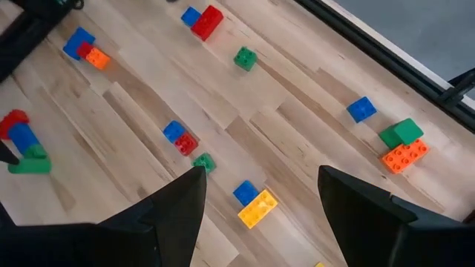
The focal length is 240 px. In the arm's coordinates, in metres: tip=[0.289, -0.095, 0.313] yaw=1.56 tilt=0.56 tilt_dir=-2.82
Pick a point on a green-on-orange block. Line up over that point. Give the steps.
Green-on-orange block: pixel (404, 144)
Where the gripper would land: (285, 175)
Gap right in the picture ≈ 0.186 m
Gap up in the picture ≈ 0.049 m
Picture right, in the arm's axes = (cos(yaw), sin(yaw)) = (cos(1.56), sin(1.56)) = (0.011, 1.000)
Picture up, in the arm's axes = (-sin(yaw), cos(yaw)) = (-1.000, 0.011)
Move = gap right × picture right + gap up × picture up = 0.186 × (0.011, 1.000) + 0.049 × (-1.000, 0.011) = (-0.047, 0.187) m
New position = tip + move = (0.289, -0.095) + (-0.047, 0.187) = (0.242, 0.092) m
Length of the move = √((-0.047)² + 0.187²) = 0.193 m
Lined up to begin with (within 0.02 m)? 0.193 ≥ 0.02, so no
